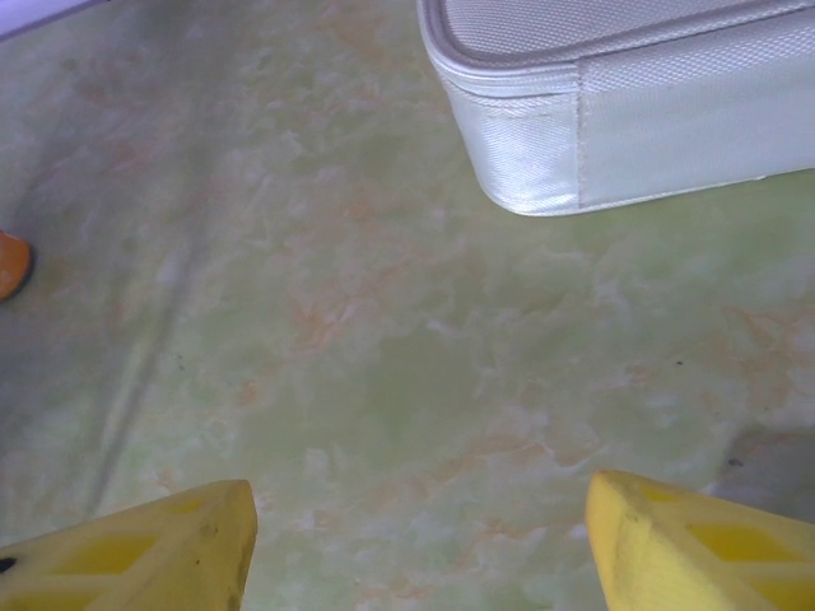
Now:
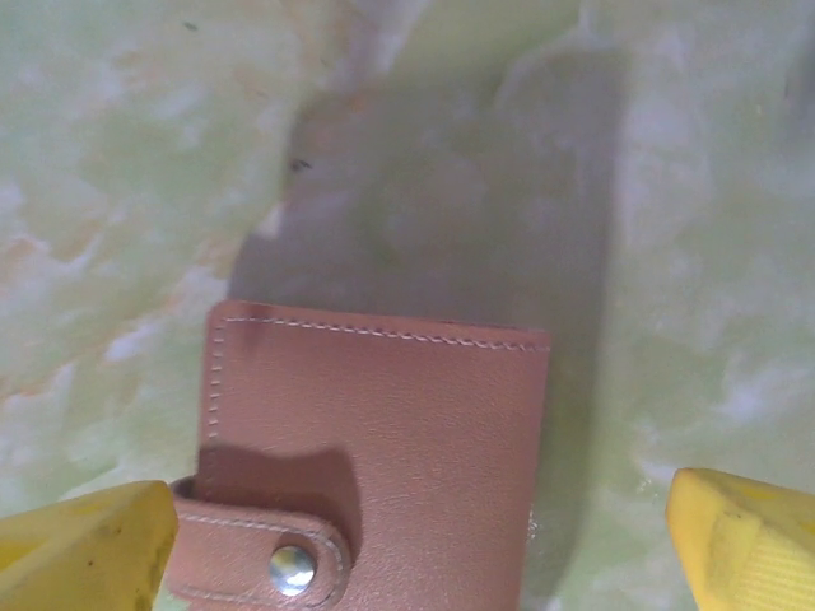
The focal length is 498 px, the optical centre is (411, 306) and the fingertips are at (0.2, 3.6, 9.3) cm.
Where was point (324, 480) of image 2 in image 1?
out of view
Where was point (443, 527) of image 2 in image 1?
out of view
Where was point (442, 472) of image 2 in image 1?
out of view
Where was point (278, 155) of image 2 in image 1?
[720, 452]
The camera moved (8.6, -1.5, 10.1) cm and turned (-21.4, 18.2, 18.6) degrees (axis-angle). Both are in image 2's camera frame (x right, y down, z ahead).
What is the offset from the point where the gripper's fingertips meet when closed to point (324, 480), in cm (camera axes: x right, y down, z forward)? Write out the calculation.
Match in image 1: out of view, so can't triangulate
Depth ≈ 10.2 cm
Right of the camera = (x - centre x) × depth / focal length = (324 - 411) × 10.2 / 498 = -1.8 cm
Down from the camera = (y - centre y) × depth / focal length = (480 - 306) × 10.2 / 498 = 3.6 cm
From the fingertips = (right, down, depth) - fingertips = (-1.8, 3.6, 10.2) - (0.2, 3.6, 9.3) = (-2.0, 0.0, 0.9) cm
Between the fingers? maybe
